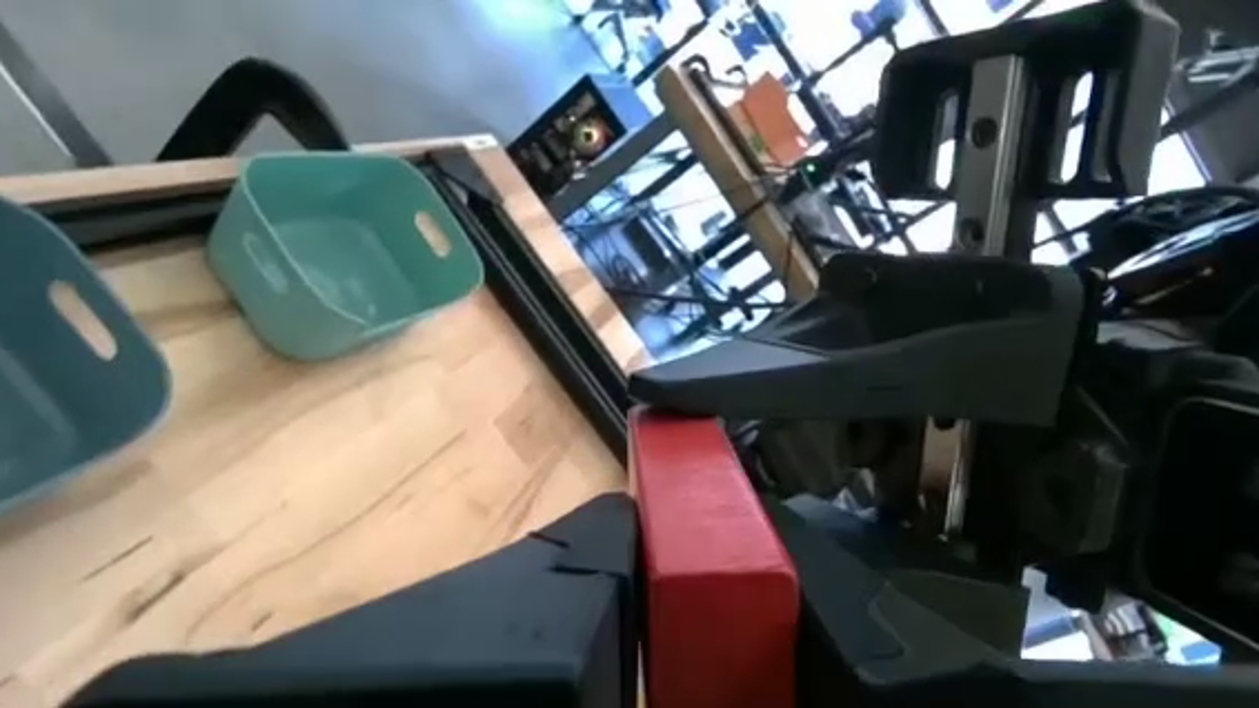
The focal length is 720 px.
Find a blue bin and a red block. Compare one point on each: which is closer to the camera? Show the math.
Blue bin: pixel (18, 404), depth ≈ 27.8 cm
Red block: pixel (721, 635), depth ≈ 7.0 cm
Compare the depths: 7.0 < 27.8
Closer: red block
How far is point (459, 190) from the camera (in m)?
0.599
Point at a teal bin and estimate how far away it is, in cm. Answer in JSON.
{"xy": [345, 257], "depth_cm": 46.8}
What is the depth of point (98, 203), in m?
0.334
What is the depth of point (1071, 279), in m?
0.132
